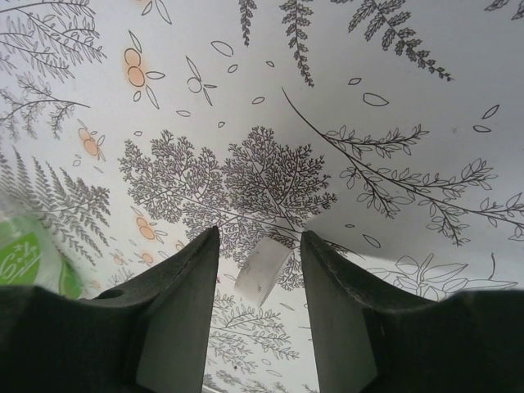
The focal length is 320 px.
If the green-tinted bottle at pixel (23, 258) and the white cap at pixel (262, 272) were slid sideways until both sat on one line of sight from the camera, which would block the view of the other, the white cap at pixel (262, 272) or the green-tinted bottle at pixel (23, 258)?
the white cap
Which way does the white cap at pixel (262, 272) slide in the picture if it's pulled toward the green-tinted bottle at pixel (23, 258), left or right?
left
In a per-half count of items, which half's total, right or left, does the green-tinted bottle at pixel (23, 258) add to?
left
